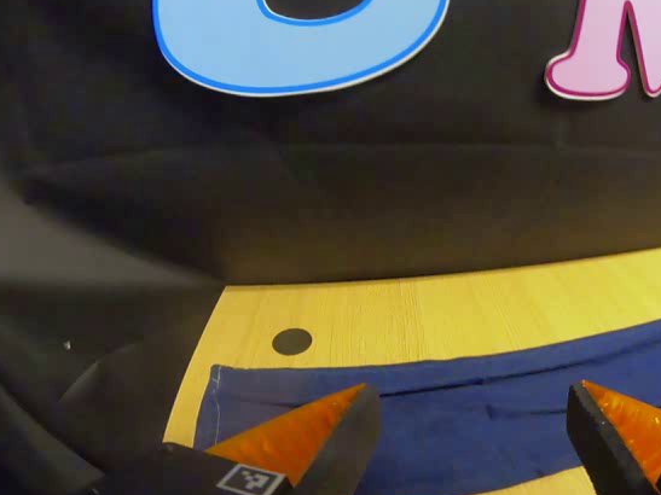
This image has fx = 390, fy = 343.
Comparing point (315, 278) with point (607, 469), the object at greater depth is point (315, 278).
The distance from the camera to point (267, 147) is 38.1 cm.
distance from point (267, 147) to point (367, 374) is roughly 28.6 cm
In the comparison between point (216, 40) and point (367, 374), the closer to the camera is point (216, 40).
